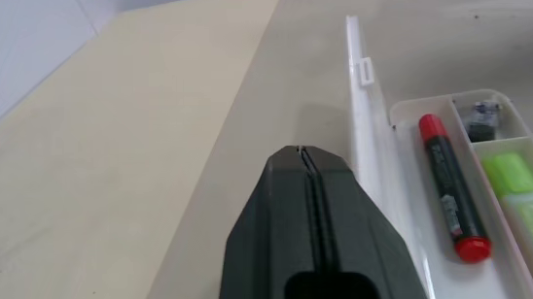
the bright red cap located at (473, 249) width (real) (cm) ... 1.8
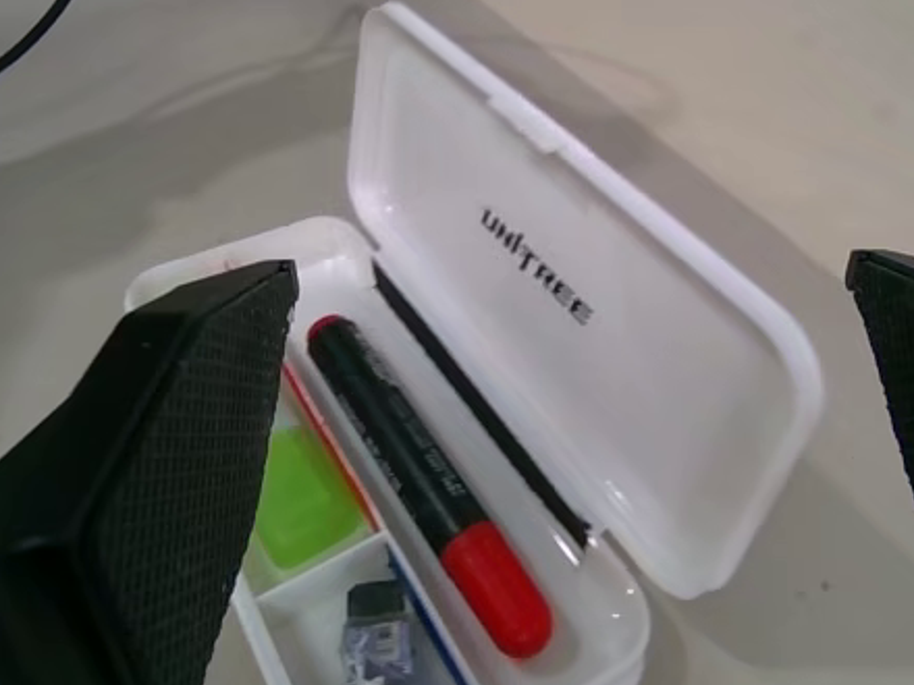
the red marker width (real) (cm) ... 1.8
